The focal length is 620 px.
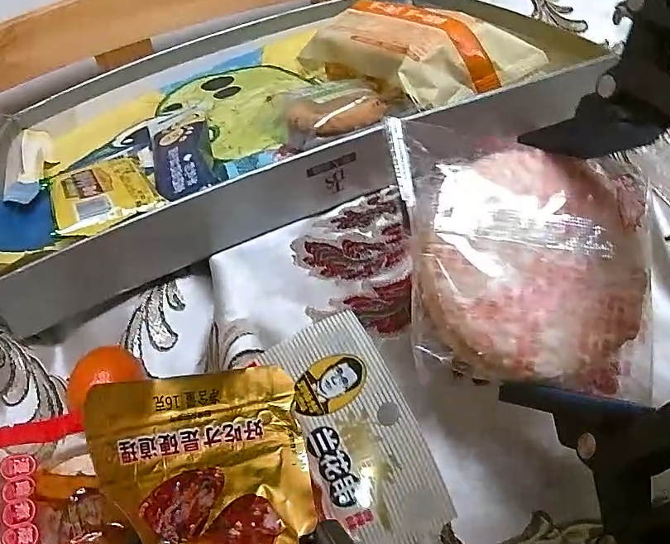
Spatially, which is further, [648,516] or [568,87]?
[568,87]

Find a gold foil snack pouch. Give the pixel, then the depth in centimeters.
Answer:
[224, 520], 13.6 centimeters

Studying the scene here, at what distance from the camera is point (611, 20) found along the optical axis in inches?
14.82

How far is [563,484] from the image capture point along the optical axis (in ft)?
0.613

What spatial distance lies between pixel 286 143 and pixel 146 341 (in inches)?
4.61

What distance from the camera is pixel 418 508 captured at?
182mm

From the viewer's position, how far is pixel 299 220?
29.5 centimetres

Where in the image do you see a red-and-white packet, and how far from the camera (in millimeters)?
(9, 503), 180 millimeters

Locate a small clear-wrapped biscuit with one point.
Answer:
(332, 115)

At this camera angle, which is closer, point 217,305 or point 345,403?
point 345,403

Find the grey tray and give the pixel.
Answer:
[232, 214]

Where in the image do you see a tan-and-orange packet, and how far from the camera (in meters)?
(431, 49), 0.300 meters

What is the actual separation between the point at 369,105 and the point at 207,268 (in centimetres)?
11.1

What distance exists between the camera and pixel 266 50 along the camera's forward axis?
48.3cm

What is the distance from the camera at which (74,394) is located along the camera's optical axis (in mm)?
226

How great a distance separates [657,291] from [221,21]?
0.388m

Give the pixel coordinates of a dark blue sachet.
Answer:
(187,164)

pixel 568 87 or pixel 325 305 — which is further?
pixel 568 87

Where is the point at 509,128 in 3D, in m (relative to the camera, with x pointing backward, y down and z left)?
(-0.308, -0.076, -0.091)

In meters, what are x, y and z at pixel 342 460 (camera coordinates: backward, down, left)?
(-0.187, 0.058, -0.003)

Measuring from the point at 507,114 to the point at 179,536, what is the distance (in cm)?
25.6

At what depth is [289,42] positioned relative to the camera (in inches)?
19.15

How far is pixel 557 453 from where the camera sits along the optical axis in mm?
196
